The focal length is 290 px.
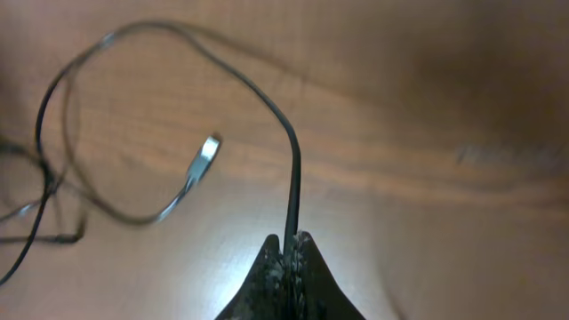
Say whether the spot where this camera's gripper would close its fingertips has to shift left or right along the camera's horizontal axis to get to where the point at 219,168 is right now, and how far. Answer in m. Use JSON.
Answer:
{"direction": "left", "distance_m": 0.058}

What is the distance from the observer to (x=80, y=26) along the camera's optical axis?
30.8 centimetres

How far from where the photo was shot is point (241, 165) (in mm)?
266

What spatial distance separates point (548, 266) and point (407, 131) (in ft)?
0.470

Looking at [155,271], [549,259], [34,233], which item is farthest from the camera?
[34,233]

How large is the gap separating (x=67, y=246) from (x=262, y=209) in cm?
21.7

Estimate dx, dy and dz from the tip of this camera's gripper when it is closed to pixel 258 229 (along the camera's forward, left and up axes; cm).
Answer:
(16.5, 2.1, -2.9)

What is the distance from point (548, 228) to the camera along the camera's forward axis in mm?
216

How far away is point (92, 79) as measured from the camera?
0.991ft

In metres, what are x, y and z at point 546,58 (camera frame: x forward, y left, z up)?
(0.222, -0.205, 0.078)

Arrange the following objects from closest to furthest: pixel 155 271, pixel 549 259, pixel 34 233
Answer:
pixel 549 259 < pixel 155 271 < pixel 34 233

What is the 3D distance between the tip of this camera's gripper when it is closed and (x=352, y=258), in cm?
16.7

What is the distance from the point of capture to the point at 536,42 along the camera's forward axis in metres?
0.223

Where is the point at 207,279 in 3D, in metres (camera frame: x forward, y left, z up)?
(0.267, 0.069, -0.112)

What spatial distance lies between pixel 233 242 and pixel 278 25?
8.01 inches

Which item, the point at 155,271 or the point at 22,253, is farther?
the point at 22,253

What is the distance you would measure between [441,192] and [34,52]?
0.439 m

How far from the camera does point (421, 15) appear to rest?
24.1 cm

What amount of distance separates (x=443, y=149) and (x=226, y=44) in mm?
214

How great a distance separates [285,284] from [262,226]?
0.649 feet

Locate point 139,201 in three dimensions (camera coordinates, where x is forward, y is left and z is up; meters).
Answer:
(0.285, 0.141, -0.042)

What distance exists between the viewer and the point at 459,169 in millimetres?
230

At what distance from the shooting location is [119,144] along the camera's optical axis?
0.958ft

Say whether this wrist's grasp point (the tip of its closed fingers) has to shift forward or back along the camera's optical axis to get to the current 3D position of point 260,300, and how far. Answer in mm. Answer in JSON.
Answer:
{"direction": "back", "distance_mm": 37}

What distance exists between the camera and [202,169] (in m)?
0.272

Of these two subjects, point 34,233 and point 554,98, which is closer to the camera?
point 554,98

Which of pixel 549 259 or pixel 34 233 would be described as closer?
pixel 549 259
